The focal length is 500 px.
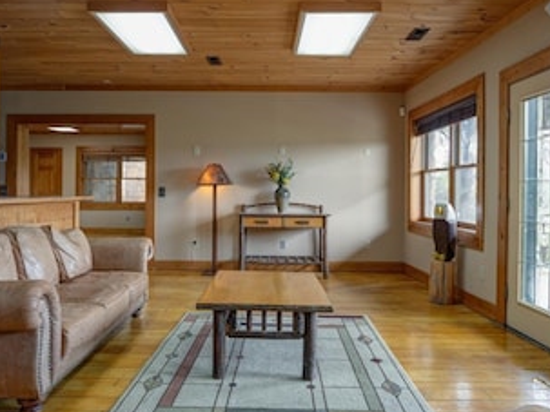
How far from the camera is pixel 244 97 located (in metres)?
6.48

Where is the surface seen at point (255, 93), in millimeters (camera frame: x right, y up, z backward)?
(-262, 1468, -6483)

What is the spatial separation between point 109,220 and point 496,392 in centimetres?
918

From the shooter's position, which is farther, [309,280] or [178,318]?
[178,318]

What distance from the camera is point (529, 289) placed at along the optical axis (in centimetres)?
376

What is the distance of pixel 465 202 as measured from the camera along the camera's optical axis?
5.07 metres

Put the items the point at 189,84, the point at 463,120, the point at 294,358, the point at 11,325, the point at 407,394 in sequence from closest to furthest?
1. the point at 11,325
2. the point at 407,394
3. the point at 294,358
4. the point at 463,120
5. the point at 189,84

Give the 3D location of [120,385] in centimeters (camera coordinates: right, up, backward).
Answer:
(-84, -97, -276)

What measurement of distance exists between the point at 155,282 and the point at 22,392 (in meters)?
3.50

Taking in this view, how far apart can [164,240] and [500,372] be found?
4507 mm

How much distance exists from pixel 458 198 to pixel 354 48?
1.87 m

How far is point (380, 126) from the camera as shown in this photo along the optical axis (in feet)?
21.6

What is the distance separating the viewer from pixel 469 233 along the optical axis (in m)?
4.77

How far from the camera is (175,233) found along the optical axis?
21.5 ft

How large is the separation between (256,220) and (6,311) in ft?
13.8

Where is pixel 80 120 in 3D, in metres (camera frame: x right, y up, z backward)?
(-2.48, 1.10, -6.37)

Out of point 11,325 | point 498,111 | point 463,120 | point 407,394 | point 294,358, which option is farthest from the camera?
point 463,120

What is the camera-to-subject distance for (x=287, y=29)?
415cm

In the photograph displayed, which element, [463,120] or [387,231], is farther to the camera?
[387,231]

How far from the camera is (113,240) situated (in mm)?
4212

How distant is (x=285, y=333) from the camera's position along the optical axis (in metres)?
2.96

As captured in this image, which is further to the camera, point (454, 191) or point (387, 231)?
point (387, 231)

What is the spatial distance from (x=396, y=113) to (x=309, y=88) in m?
1.20
